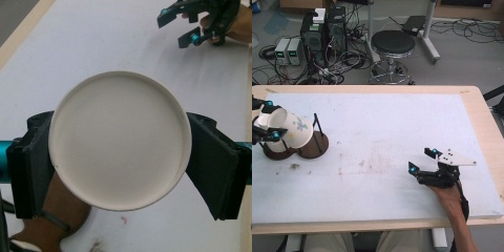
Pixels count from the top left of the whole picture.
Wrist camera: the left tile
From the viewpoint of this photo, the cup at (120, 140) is 8.9 centimeters away.
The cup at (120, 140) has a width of 5.4 centimeters.
